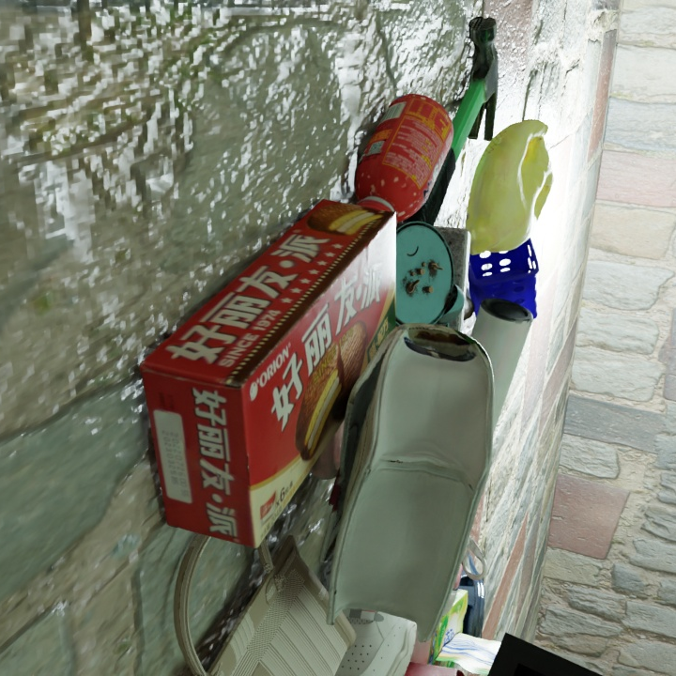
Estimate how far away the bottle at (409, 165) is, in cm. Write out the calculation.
Endpoints: (429, 97), (382, 206)
Real span ≈ 9.3 cm
Span in pixels = √((429 - 382)² + (206 - 97)²) = 119 px
Focal length ≈ 860 px
Distance from the camera = focal length × real span / span in pixels = 860 × 9.3 / 119 = 67.2 cm
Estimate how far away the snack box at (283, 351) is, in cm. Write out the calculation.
Endpoints: (356, 204), (167, 524)
Real span ≈ 23.5 cm
Span in pixels = √((356 - 167)² + (524 - 204)²) = 372 px
Distance from the camera = focal length × real span / span in pixels = 860 × 23.5 / 372 = 54.3 cm
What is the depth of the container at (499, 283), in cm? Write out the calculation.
Endpoints: (528, 239), (528, 311)
Real span ≈ 9.1 cm
Span in pixels = 311 - 239 = 72 px
Distance from the camera = focal length × real span / span in pixels = 860 × 9.1 / 72 = 108.7 cm
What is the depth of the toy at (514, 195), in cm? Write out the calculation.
Endpoints: (523, 120), (497, 252)
Real span ≈ 15.0 cm
Span in pixels = √((523 - 497)² + (252 - 120)²) = 135 px
Distance from the camera = focal length × real span / span in pixels = 860 × 15.0 / 135 = 95.6 cm
